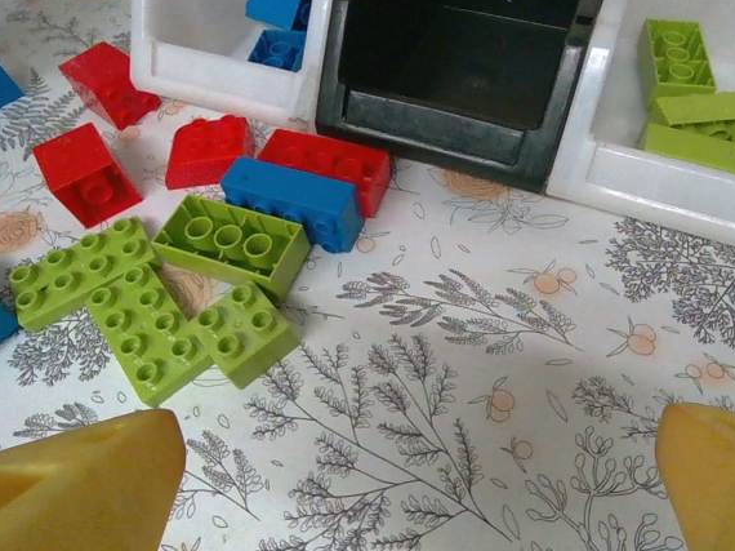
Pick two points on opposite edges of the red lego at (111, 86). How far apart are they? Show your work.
Real span: about 5.0 cm
Edge pixels: (85, 51), (136, 120)
Span in the image = sqrt((136 - 85)^2 + (120 - 51)^2) = 86 px
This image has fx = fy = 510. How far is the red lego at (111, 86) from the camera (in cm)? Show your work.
Depth = focal length * real span / span in the image = 510 * 5.0 / 86 = 29.7 cm
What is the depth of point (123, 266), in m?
0.239
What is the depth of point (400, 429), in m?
0.201
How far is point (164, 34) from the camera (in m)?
0.288
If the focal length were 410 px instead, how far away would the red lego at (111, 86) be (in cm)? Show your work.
Depth = focal length * real span / span in the image = 410 * 5.0 / 86 = 23.8 cm
